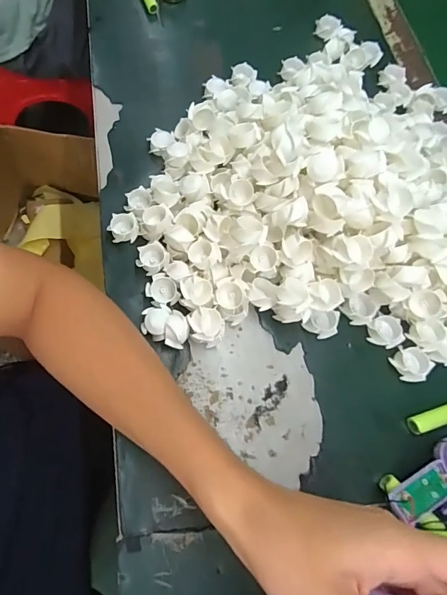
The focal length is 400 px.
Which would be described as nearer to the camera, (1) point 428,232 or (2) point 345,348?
(1) point 428,232

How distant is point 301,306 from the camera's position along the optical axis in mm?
372

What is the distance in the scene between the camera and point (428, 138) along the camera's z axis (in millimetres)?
461

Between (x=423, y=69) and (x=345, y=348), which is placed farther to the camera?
(x=423, y=69)

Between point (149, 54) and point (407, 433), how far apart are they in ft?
1.637

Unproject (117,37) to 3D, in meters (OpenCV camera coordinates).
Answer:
(-0.141, -0.345, 0.482)

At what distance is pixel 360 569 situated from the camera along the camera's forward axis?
0.766ft

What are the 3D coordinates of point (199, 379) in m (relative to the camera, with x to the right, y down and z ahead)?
(-0.027, 0.072, 0.382)

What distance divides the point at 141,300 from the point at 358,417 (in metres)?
0.221

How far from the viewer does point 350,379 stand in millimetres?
410

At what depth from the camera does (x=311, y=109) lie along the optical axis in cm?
39.0

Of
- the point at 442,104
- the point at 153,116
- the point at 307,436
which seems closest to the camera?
the point at 307,436

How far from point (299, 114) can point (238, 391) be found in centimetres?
26.6

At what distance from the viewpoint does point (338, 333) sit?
1.364 feet

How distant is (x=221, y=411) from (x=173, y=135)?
0.294m

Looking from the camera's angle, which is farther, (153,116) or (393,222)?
(153,116)

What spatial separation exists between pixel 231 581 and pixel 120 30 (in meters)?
0.608

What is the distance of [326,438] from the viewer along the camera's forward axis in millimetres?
390

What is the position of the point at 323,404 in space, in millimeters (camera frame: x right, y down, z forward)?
(83, 92, 398)

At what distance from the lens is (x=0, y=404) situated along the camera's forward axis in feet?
1.603

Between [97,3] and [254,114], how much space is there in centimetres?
30.0

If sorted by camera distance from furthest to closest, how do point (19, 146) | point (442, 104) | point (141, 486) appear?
point (19, 146), point (442, 104), point (141, 486)

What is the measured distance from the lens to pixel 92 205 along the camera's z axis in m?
1.035
